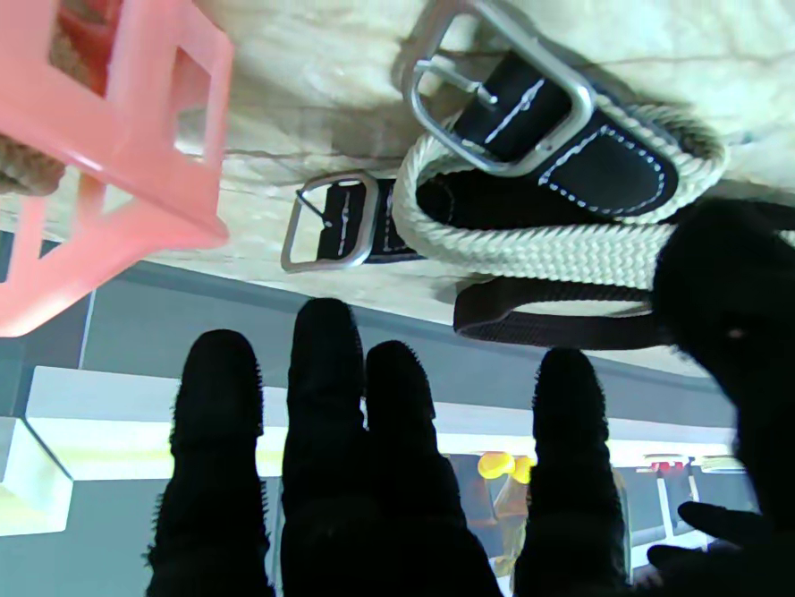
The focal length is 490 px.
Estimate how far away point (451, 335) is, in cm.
55.5
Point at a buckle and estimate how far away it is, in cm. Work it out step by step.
Position in the image: (428, 63)
Opposite edges: (422, 34), (560, 147)
Apparent span = sqrt((560 - 422)^2 + (147 - 34)^2) = 178 px
True span: about 4.6 cm
Distance from the camera = focal length * true span / apparent span = 490 * 4.6 / 178 = 12.7 cm
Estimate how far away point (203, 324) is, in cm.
38.0
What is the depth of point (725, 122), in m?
0.15
